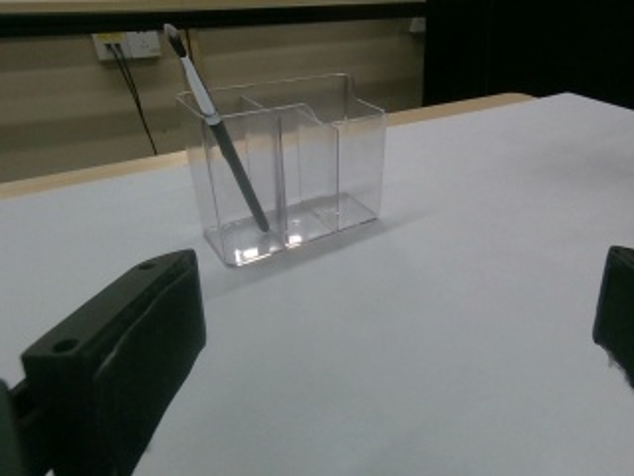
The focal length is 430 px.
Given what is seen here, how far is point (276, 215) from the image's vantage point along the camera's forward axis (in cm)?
28.6

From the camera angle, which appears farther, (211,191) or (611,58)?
(611,58)

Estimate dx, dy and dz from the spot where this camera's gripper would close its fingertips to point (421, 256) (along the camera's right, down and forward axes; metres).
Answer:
(0.053, 0.006, 0.185)

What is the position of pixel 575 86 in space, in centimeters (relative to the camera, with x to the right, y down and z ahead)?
(74.5, -43.8, 116.9)

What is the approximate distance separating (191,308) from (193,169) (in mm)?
222

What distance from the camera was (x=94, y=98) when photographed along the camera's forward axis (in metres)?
1.318

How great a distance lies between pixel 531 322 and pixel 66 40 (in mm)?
1400

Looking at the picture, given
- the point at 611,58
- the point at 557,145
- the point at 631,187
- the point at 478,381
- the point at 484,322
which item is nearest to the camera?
the point at 478,381

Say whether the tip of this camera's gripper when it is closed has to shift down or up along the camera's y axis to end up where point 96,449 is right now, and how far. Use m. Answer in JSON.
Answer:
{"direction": "down", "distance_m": 0.021}

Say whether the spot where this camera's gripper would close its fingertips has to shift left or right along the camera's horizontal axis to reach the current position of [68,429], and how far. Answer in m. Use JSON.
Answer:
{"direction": "left", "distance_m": 0.053}

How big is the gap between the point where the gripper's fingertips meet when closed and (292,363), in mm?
128

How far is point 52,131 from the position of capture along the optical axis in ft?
4.288

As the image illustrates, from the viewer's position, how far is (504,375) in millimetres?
209

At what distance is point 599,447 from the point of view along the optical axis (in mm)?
175

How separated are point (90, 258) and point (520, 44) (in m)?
1.431

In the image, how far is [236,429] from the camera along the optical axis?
19.3 cm

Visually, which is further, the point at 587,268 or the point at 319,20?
the point at 319,20

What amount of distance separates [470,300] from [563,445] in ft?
0.316

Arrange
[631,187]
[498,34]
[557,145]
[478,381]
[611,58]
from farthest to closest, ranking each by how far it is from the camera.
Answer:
[498,34] > [611,58] > [557,145] > [631,187] > [478,381]

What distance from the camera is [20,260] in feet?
1.011

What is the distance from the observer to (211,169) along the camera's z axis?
0.255m

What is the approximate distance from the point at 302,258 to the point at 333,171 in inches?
2.51

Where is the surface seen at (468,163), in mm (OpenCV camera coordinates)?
(157, -77, 432)

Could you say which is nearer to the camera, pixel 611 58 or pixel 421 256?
pixel 421 256

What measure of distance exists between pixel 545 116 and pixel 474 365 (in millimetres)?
477

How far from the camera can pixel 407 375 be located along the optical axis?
212 millimetres

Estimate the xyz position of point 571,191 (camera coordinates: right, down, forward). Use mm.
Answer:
(235, -43, 376)
